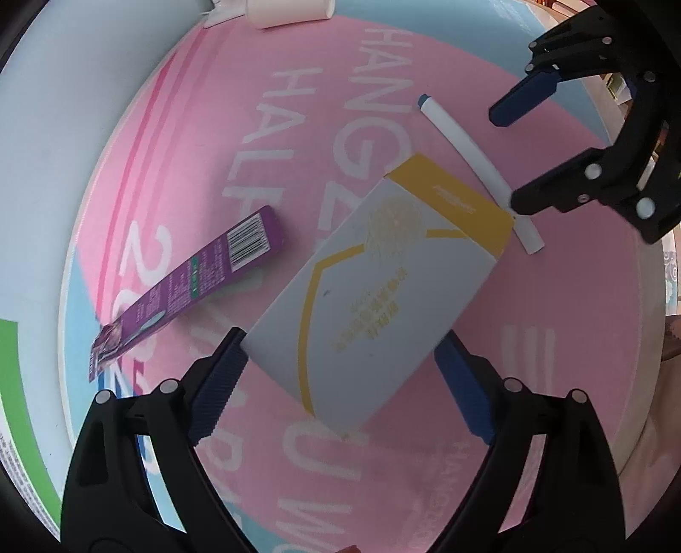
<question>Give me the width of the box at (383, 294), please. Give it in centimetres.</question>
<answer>About 5.8 cm.</answer>
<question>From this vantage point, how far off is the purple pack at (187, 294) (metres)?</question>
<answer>Roughly 0.135 m.</answer>
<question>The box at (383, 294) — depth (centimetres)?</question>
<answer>Around 9.5 cm.</answer>
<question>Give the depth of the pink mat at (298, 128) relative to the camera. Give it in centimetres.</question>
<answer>Somewhere near 16.2 cm.</answer>
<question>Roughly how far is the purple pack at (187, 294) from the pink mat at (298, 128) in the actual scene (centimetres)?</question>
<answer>About 13.0 cm.</answer>
